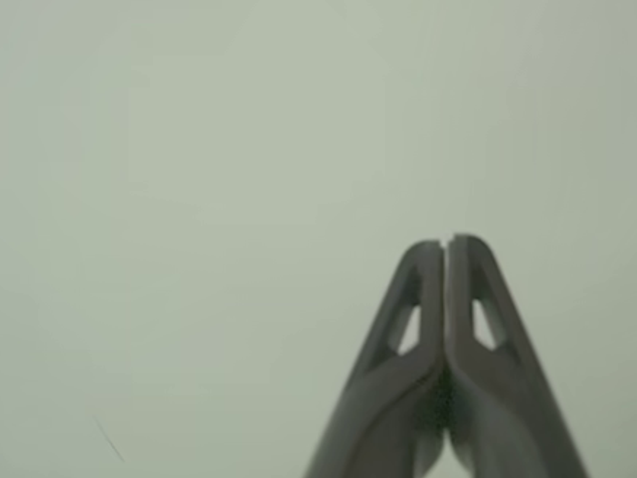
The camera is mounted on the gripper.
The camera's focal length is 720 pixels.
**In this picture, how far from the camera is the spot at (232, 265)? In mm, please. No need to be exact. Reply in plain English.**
Along the camera's viewing axis, the spot at (232, 265) is 679 mm out.

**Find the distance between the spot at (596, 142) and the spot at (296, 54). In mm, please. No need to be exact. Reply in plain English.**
The 3D distance between the spot at (596, 142) and the spot at (296, 54) comes to 259 mm.

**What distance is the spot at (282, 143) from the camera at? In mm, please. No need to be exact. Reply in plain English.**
The spot at (282, 143) is at a depth of 602 mm.

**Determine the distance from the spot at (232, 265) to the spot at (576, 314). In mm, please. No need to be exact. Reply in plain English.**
distance from the spot at (232, 265) to the spot at (576, 314) is roughly 340 mm

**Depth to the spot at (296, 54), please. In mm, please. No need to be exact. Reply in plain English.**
Seen from the camera, the spot at (296, 54) lies at a depth of 555 mm.

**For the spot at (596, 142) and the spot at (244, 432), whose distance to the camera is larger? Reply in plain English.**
Of the spot at (596, 142) and the spot at (244, 432), the more distant from the viewpoint is the spot at (244, 432).

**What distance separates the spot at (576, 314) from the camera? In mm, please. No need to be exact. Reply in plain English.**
The camera sees the spot at (576, 314) at a depth of 703 mm.

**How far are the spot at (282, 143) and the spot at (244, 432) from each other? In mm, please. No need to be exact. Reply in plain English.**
The spot at (244, 432) lies at a distance from the spot at (282, 143) of about 364 mm.

